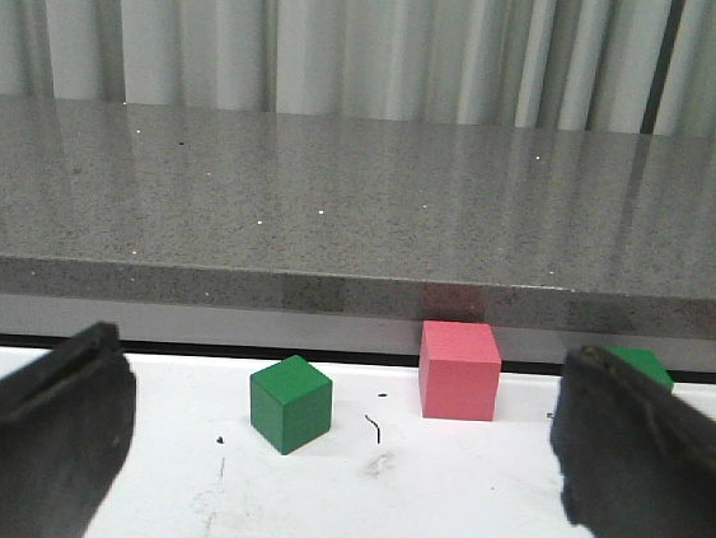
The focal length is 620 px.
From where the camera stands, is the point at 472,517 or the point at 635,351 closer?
the point at 472,517

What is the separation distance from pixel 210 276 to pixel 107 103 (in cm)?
71.7

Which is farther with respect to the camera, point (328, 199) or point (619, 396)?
point (328, 199)

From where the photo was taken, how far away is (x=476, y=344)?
0.538 meters

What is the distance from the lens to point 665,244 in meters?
0.669

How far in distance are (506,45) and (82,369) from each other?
1.140m

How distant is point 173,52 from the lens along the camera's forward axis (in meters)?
1.104

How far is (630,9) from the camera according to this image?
1065mm

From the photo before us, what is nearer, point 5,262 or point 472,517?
point 472,517

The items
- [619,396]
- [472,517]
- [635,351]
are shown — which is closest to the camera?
[619,396]

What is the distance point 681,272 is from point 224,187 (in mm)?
507

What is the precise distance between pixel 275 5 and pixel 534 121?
1.696 ft

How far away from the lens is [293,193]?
2.461 ft

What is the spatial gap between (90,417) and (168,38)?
112.8cm

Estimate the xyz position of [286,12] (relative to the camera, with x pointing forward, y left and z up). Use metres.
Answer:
(1.067, 0.124, 0.447)

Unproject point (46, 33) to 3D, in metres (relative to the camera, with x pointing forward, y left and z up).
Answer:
(1.104, 0.557, 0.421)

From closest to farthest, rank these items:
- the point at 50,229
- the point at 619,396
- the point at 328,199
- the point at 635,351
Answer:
the point at 619,396 < the point at 635,351 < the point at 50,229 < the point at 328,199

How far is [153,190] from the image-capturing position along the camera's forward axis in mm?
733

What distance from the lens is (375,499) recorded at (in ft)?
1.509

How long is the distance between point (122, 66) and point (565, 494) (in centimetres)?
121.1

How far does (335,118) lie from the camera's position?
112.9cm

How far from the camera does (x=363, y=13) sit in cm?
108.4

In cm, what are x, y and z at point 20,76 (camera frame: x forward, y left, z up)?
(113.7, 61.8, 35.2)
